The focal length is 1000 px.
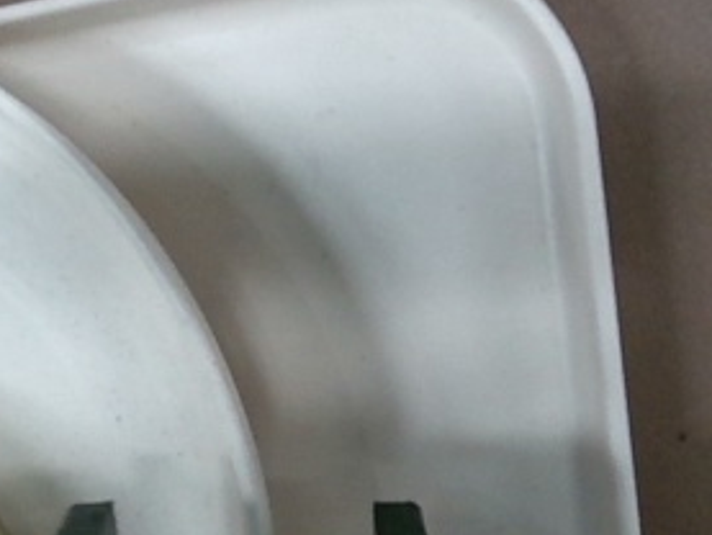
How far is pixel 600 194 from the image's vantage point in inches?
6.04

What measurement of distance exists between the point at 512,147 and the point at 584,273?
23 millimetres

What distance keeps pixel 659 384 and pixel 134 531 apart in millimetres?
101

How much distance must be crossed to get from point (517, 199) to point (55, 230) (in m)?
0.09

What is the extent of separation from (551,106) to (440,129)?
0.060 ft

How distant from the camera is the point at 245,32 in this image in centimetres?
17.2

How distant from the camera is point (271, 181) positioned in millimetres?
175

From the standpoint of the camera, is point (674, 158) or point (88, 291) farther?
point (88, 291)

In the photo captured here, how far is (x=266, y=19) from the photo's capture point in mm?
171

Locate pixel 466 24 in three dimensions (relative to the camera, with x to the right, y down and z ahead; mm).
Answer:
(18, -39, 159)

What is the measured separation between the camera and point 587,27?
158mm

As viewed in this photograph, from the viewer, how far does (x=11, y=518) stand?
0.664 feet

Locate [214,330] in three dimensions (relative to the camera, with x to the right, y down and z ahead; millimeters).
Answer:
(-26, 11, 182)

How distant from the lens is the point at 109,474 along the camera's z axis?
0.19m

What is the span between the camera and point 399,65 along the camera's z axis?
0.537 feet

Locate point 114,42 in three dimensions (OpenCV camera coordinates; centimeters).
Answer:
(-4.5, -4.2, 18.2)

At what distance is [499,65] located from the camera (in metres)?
0.16

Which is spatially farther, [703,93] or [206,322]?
[206,322]

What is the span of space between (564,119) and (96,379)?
3.96 inches

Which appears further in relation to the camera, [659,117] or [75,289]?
[75,289]

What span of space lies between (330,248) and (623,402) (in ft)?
0.18
